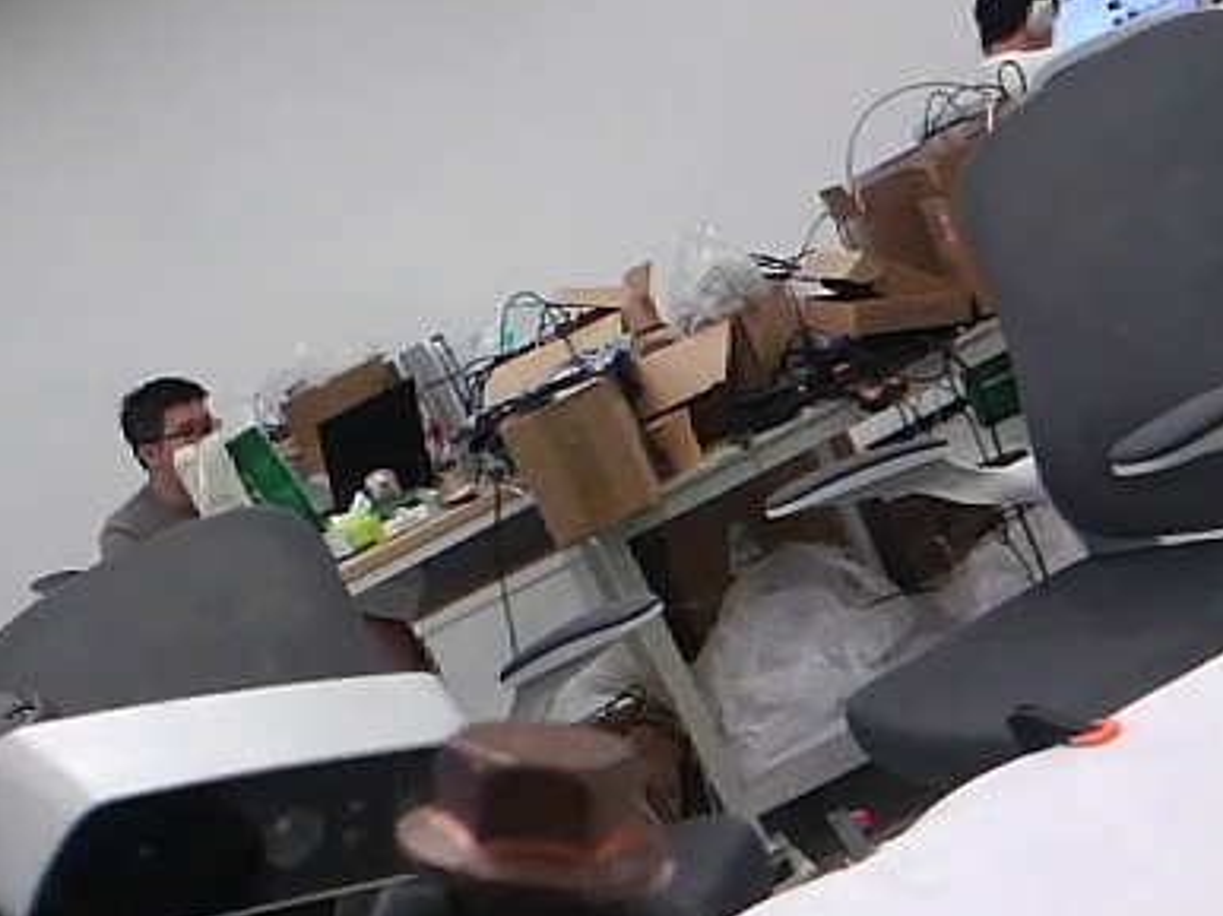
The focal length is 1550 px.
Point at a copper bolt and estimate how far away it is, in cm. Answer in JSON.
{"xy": [540, 806], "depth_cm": 10.8}
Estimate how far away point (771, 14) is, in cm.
364.6
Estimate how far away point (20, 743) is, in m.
0.198
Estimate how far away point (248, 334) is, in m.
3.654
